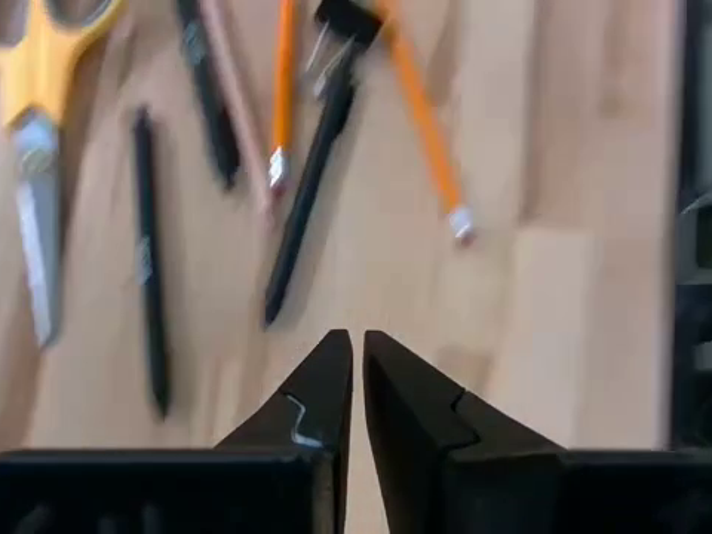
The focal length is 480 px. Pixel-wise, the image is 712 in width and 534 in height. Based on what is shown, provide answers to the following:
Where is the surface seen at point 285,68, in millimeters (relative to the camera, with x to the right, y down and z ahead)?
(-36, -101, 244)

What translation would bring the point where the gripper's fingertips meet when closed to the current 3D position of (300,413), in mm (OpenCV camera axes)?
(-10, 0, -44)

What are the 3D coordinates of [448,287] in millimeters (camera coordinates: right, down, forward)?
(48, 11, 257)

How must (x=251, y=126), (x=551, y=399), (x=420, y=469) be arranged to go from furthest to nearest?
(x=551, y=399) → (x=251, y=126) → (x=420, y=469)

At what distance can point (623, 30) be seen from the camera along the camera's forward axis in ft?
0.98

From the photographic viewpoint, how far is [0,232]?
0.21m

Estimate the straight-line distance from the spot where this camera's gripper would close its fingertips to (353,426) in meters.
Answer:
0.14

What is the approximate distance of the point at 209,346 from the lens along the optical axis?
0.733 ft

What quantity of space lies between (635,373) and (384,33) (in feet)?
0.77

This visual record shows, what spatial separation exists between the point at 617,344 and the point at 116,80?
301mm

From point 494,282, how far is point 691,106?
174mm

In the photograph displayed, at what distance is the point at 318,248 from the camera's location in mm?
242

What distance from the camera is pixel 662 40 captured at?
1.005 ft

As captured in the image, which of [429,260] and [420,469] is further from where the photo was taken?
[429,260]

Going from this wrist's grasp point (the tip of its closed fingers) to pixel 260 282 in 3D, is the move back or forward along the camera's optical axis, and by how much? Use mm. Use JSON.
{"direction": "forward", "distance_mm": 123}

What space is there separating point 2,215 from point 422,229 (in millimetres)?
203

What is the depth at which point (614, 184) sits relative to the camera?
28.7 cm

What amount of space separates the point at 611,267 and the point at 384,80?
165 millimetres

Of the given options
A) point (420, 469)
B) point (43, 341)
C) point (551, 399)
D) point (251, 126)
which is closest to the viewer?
point (420, 469)

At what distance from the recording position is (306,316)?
0.775 feet

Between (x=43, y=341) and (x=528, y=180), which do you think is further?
(x=528, y=180)

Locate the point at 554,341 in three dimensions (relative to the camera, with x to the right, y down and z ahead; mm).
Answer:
(107, 41, 268)

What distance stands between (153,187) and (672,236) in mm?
288

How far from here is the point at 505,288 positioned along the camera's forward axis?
10.41 inches

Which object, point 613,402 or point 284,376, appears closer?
point 284,376

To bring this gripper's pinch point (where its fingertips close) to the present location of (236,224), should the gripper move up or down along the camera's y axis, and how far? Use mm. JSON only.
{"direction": "up", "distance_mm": 41}

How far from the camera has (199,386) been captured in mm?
220
